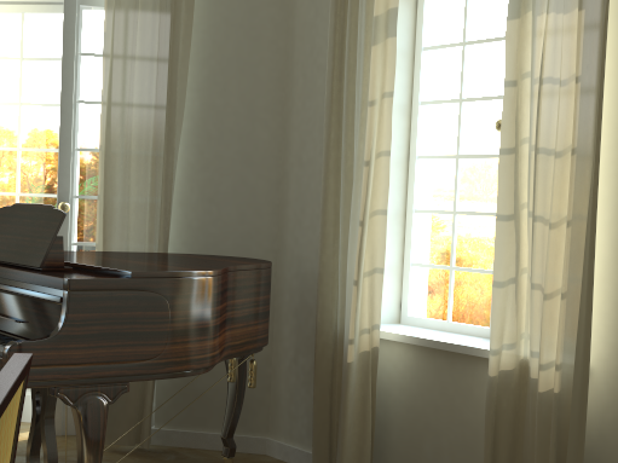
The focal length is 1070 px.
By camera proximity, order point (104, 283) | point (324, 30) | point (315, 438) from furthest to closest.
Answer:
1. point (324, 30)
2. point (315, 438)
3. point (104, 283)

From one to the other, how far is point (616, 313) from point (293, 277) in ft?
7.02

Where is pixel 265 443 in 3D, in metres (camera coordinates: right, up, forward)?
(-0.26, -1.25, 6.32)

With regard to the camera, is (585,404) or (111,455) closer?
(585,404)

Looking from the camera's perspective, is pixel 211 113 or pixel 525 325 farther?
pixel 211 113

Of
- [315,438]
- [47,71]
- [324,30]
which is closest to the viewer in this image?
[315,438]

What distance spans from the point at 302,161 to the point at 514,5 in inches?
69.3

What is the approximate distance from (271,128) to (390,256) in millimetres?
1081

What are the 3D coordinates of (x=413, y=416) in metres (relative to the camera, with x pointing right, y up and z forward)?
(0.52, -0.93, 5.42)

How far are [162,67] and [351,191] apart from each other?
1.42m

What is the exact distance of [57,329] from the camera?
414 cm

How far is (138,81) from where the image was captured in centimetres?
622

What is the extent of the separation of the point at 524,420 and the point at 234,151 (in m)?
2.44

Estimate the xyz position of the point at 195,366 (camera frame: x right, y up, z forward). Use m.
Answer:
(-0.49, -0.58, 4.57)

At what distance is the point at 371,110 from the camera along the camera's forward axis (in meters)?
5.34

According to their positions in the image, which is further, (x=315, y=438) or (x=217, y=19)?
(x=217, y=19)

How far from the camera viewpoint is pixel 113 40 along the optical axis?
6.15 metres

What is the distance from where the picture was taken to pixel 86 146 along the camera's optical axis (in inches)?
256

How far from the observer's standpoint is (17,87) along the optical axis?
679cm

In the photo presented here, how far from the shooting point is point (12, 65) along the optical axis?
268 inches

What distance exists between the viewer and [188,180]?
6366 millimetres

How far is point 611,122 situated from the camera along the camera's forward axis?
15.0 feet

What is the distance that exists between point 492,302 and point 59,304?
189 cm
